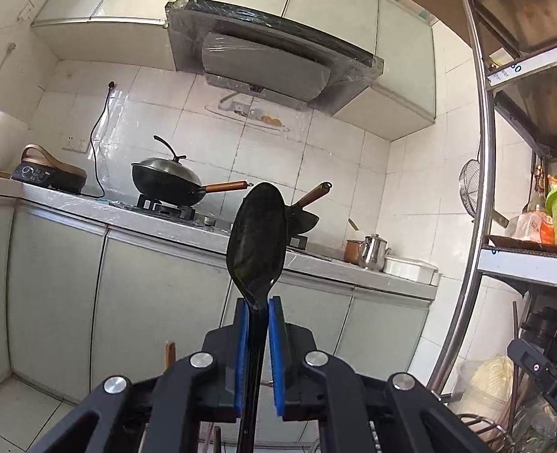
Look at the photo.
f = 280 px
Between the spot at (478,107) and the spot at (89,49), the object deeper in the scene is the spot at (89,49).
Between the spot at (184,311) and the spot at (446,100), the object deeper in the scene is the spot at (446,100).
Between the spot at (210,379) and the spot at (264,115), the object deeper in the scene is the spot at (264,115).
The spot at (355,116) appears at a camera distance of 1.395 meters.
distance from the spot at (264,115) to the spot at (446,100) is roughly 0.944 meters
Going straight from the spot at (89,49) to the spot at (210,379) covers 1.686 meters.
